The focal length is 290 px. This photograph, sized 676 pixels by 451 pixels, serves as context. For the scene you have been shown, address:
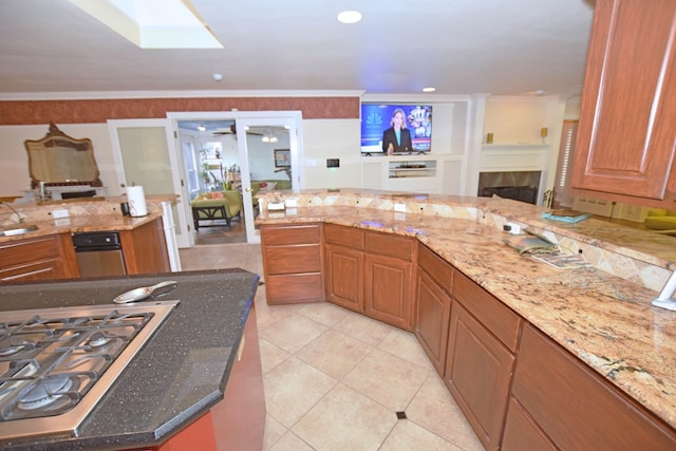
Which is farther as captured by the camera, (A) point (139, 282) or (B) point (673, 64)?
(A) point (139, 282)

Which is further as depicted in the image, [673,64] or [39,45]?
[39,45]

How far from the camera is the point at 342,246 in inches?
97.9

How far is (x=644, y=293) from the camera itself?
1.17 m

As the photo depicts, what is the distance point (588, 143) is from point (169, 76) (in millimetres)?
4099

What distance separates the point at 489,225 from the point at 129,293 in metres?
2.23

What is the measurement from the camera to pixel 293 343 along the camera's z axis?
7.32 feet

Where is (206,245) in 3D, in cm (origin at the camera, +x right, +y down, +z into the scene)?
(-227, 35, 494)

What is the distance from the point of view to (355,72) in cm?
354

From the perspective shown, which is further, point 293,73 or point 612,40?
point 293,73

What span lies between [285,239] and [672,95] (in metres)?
2.37

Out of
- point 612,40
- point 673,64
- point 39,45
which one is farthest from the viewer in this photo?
point 39,45

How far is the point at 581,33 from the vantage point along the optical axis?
245cm

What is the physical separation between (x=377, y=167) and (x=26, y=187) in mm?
5498

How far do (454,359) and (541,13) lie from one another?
2.50m

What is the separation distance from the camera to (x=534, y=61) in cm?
325

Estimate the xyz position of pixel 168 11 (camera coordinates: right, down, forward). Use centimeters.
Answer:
(-153, -193, 258)

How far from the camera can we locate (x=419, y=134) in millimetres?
5336

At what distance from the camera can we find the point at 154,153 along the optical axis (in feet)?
14.7

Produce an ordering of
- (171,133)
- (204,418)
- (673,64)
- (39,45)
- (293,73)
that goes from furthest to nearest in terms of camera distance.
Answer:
1. (171,133)
2. (293,73)
3. (39,45)
4. (673,64)
5. (204,418)

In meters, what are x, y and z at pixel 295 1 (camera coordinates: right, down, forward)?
(-0.28, -1.47, 1.89)

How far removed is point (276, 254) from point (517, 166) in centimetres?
514

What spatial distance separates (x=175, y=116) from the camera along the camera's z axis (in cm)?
435
